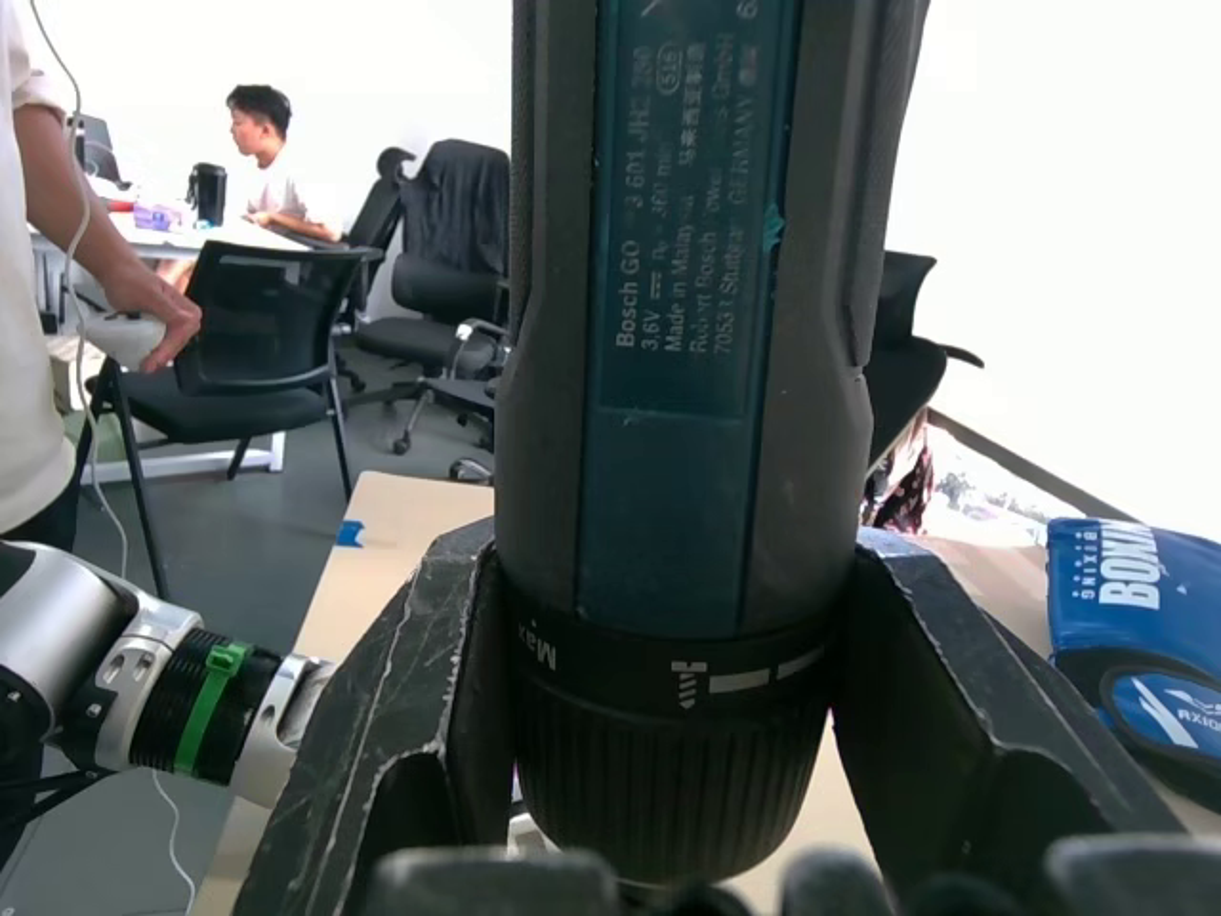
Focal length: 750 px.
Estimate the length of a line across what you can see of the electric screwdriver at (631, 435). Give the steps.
True span ≈ 3.5 cm
Edges: (496, 429), (866, 446)
Span in the image = √((866 − 496)² + (446 − 429)²) = 370 px
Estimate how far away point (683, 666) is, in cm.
7.0
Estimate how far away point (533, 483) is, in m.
0.070
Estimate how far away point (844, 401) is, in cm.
6.6
